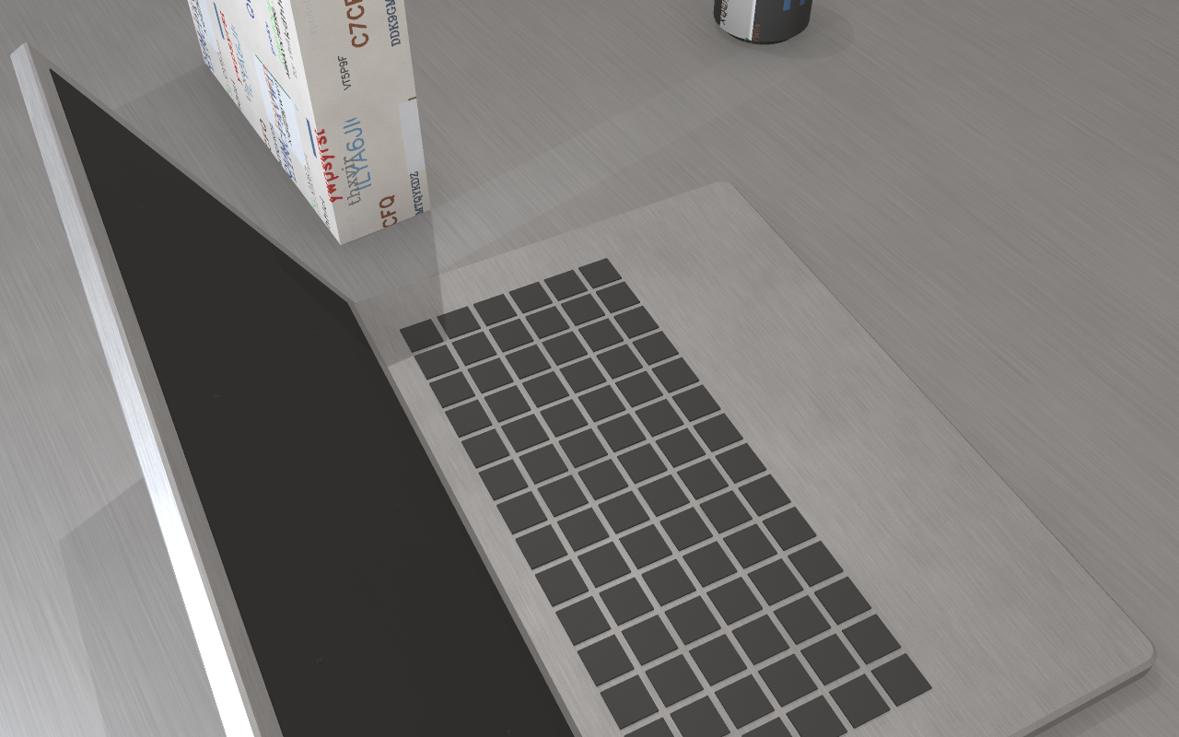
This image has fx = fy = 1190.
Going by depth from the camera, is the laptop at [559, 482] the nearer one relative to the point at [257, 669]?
no

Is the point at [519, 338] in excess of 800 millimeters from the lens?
no

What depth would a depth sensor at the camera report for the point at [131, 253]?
371 millimeters

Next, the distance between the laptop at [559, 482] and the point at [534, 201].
201 millimeters

